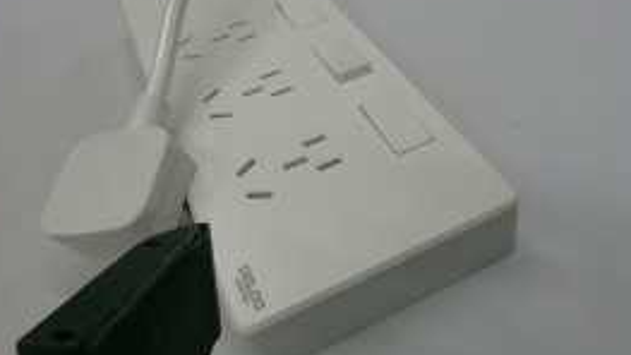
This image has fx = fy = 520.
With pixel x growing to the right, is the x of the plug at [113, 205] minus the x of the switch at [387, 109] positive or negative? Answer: negative
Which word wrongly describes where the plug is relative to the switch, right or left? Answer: right
